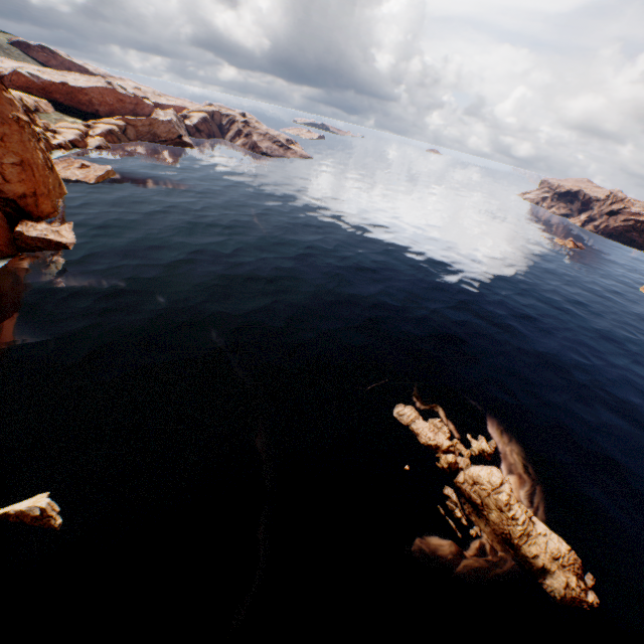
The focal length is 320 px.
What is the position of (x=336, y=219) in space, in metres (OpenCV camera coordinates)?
(3.50, -24.50, 77.25)

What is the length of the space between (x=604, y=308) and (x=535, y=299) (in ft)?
54.3

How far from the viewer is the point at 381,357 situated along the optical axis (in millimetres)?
37656

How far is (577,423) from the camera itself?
35.2 m

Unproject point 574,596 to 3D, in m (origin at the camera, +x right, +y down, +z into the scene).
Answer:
(16.32, 17.75, 20.84)

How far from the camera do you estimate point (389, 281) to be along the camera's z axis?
55188mm

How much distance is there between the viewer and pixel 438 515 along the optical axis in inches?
935

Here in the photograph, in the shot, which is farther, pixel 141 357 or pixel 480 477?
pixel 141 357

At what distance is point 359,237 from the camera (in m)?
70.0

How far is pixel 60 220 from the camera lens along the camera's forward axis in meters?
49.0

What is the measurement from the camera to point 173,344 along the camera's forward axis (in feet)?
107

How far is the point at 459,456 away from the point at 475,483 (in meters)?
2.74

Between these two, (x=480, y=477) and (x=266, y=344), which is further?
(x=266, y=344)

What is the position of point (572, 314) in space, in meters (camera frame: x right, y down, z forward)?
(46.11, -1.39, 59.38)

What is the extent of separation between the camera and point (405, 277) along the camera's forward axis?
5784 centimetres

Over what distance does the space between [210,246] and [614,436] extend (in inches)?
2286

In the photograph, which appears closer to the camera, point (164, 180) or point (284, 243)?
point (284, 243)

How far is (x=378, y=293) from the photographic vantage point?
5069 centimetres

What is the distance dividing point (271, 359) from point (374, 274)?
2962 cm

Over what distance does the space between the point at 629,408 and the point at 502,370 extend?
614 inches

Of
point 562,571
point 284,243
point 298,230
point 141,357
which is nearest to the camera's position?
point 562,571

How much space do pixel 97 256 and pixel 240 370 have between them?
28.4 metres

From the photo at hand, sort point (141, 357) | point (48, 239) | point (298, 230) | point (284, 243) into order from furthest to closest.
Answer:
1. point (298, 230)
2. point (284, 243)
3. point (48, 239)
4. point (141, 357)
